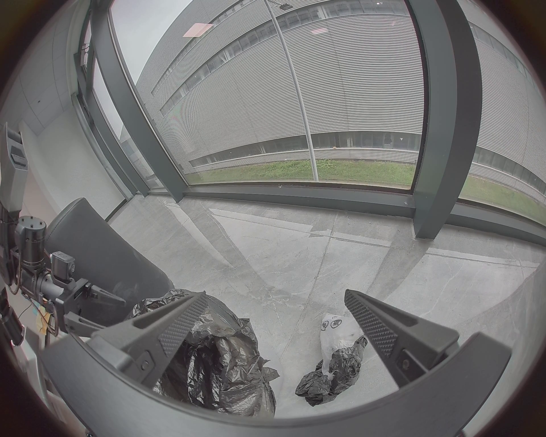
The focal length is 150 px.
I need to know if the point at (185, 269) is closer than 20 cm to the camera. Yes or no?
No
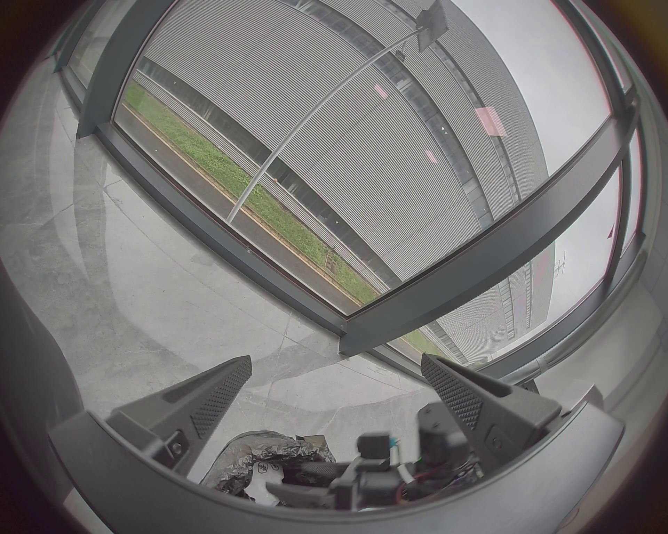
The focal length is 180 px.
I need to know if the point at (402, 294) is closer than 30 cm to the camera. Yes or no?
No
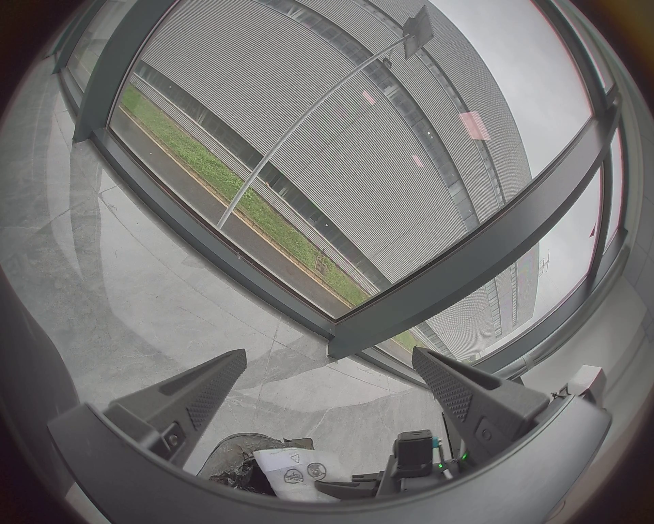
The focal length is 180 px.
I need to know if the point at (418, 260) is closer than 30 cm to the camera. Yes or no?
No
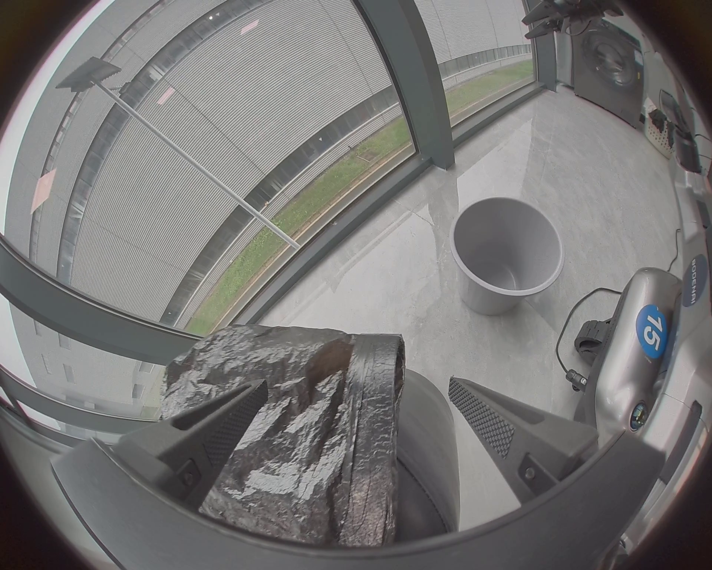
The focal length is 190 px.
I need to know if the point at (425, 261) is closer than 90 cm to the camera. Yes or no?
Yes
